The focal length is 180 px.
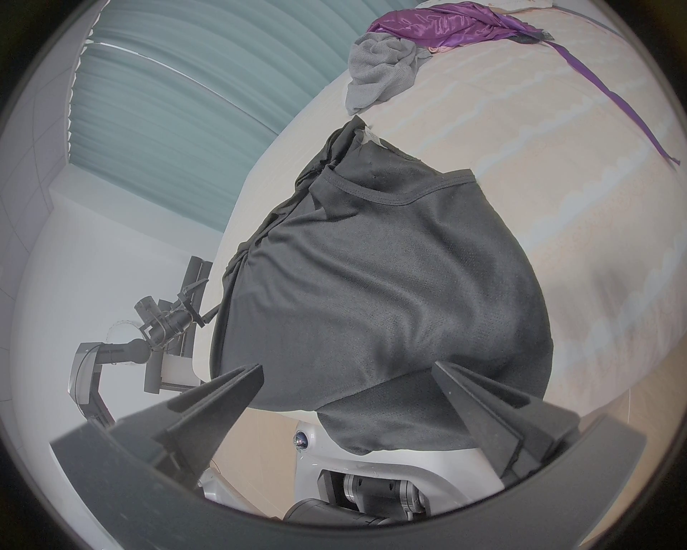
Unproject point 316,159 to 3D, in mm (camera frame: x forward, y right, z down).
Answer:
(301, -48, -211)

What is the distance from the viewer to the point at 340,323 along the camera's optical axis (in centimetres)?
16.8

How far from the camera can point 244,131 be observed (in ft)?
4.024

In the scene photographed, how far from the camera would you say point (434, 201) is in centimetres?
13.7

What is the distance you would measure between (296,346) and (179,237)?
265.5cm

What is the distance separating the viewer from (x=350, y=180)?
0.186m

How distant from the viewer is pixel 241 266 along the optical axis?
1.422ft

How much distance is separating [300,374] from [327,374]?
0.042 meters

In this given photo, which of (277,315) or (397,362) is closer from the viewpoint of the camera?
(397,362)

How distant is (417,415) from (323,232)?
216mm

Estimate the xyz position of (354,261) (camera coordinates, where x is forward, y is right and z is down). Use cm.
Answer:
(18.5, 1.1, -1.4)

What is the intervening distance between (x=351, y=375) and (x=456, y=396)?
0.090 m

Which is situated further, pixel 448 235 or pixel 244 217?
pixel 244 217

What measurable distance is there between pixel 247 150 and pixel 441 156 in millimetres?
1885

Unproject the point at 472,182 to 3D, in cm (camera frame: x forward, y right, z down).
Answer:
(11.9, 10.3, -7.4)

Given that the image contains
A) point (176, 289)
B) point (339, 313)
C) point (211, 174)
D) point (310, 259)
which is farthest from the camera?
point (176, 289)

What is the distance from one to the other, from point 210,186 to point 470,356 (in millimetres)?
2415

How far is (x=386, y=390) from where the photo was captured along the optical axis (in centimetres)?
11.6

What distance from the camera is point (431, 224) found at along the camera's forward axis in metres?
0.137

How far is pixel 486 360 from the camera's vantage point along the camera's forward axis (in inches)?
3.33

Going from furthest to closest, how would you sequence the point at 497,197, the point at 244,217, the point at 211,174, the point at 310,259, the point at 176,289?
the point at 176,289 → the point at 211,174 → the point at 244,217 → the point at 310,259 → the point at 497,197

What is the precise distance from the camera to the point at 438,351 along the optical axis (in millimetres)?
105

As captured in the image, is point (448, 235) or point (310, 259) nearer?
point (448, 235)
